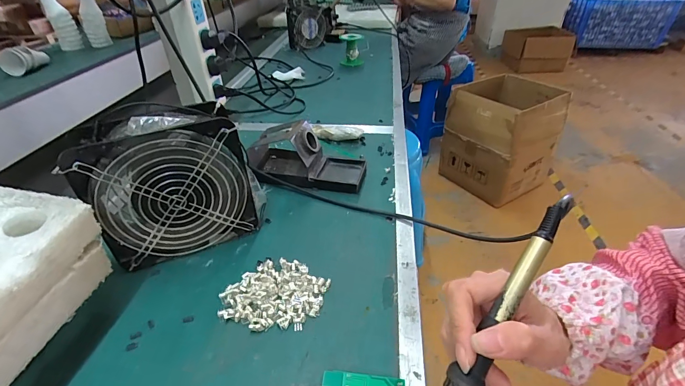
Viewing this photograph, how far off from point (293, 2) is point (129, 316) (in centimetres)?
165.4

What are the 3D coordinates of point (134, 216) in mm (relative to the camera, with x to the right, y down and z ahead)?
(-206, 23, 340)

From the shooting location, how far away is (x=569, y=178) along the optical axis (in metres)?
1.870

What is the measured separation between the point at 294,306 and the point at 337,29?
3.750 ft

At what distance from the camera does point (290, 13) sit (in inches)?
41.80

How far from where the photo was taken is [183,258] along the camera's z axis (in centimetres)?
38.5

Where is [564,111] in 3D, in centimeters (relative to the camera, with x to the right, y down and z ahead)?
(101.1, -37.1, 156.2)

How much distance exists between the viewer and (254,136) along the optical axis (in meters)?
0.631

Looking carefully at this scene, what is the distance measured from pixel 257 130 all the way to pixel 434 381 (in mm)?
822

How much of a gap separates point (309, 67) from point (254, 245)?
0.688m

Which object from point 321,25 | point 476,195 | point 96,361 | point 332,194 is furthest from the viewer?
point 476,195

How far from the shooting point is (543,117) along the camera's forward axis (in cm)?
151.2

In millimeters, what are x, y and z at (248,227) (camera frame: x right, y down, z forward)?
(-112, 40, 408)

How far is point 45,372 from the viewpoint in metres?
0.288

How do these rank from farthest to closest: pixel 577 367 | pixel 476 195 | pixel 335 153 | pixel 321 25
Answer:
pixel 476 195
pixel 321 25
pixel 335 153
pixel 577 367

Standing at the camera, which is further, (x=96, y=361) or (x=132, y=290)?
(x=132, y=290)

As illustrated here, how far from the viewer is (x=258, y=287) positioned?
343mm

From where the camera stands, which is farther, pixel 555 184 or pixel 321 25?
pixel 555 184

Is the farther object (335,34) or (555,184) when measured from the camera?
(555,184)

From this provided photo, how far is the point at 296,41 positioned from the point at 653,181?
1993 mm

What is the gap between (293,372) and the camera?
0.282 m

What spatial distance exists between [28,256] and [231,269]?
170 mm

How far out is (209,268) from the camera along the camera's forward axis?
1.231 ft
